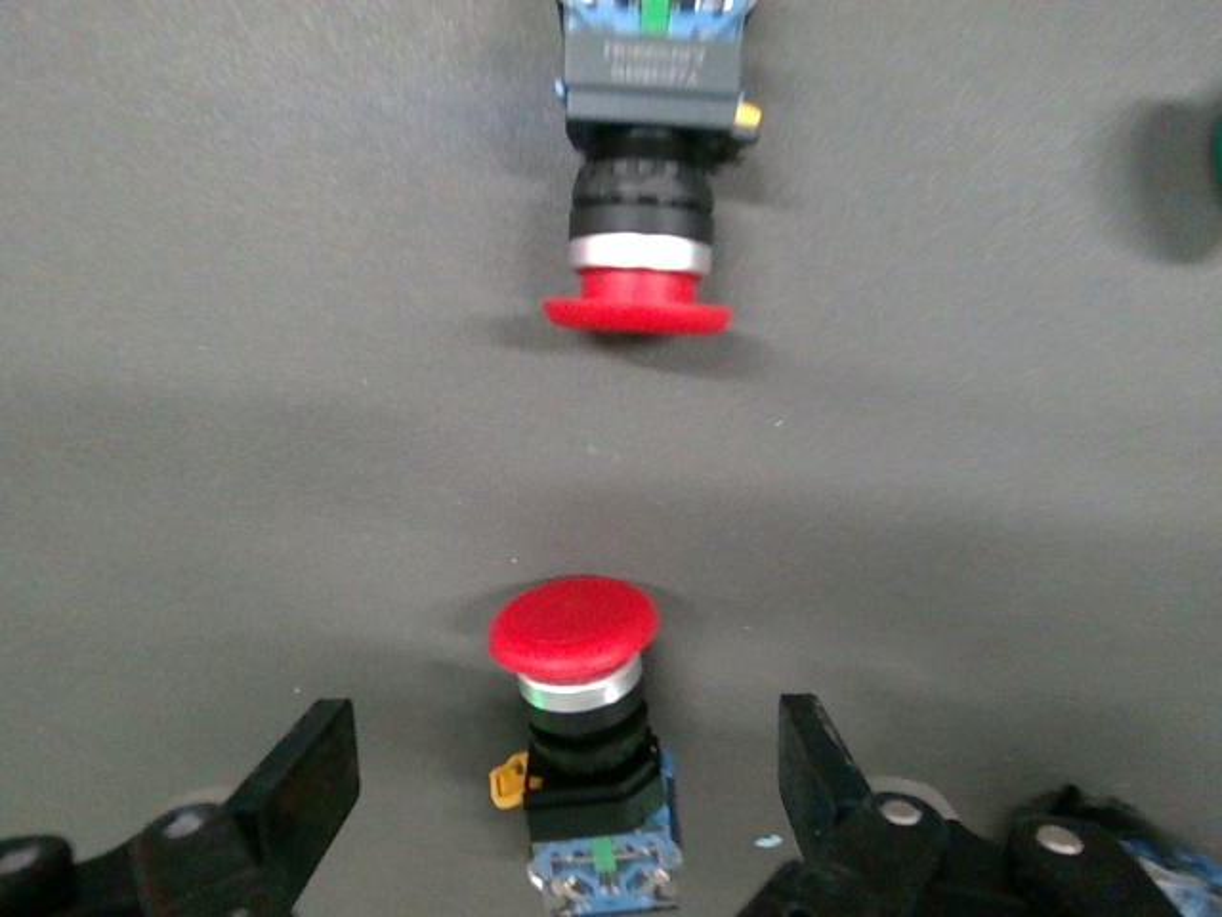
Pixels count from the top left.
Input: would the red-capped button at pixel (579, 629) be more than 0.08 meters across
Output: No.
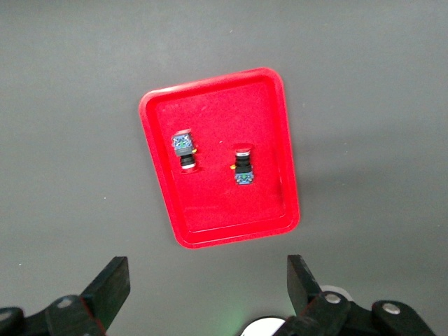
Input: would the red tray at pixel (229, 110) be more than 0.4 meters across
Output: No.
